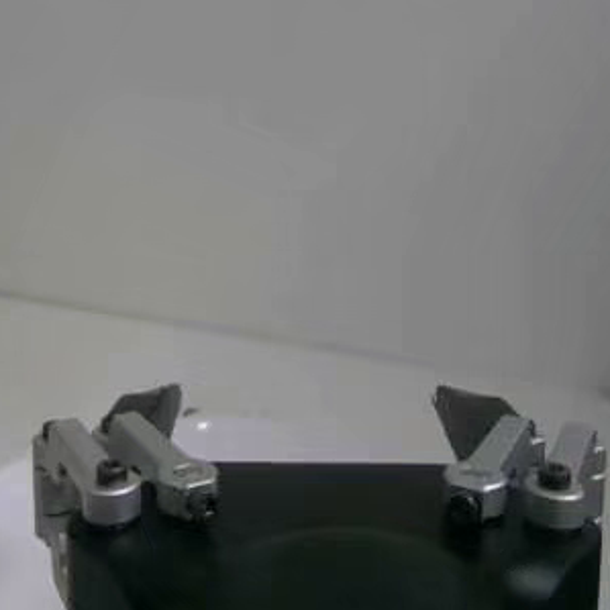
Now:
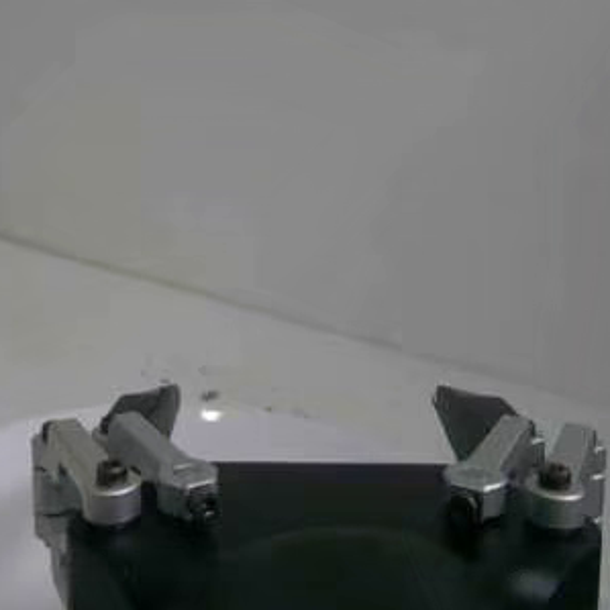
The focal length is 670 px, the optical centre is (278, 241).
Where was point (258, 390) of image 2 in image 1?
[230, 404]
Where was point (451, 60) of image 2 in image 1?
[366, 102]
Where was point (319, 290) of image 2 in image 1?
[273, 310]
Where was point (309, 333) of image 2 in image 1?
[268, 348]
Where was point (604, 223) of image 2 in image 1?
[508, 228]
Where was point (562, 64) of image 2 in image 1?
[457, 99]
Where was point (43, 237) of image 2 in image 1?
[18, 288]
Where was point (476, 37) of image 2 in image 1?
[384, 82]
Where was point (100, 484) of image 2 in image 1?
on the gripper
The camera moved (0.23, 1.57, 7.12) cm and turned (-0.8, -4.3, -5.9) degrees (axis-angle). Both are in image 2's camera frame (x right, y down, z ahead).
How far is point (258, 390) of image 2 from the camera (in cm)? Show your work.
Same point in image 1: (230, 404)
Lens distortion: small
Corrected for the turn = (230, 404) rotated by (0.8, 4.3, 5.9) degrees = (264, 390)
Shift in x = 264 − 258 = 6 px, too small to triangulate
Depth by eye ≈ 43.4 cm
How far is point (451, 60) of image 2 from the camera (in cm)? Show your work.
Same point in image 1: (366, 102)
Lens distortion: small
Corrected for the turn = (366, 102) rotated by (0.8, 4.3, 5.9) degrees = (433, 103)
Shift in y = 103 − 60 = 43 px
Pixels from centre = 103 − 241 = -138 px
Depth = (focal length × move down − pixels from centre × move ahead) ÷ shift = (670 × 1.57 − (-138) × 7.12) ÷ 43 = (1051.9 − (-982.56)) ÷ 43 = 2034.46 ÷ 43 = 47.3 cm
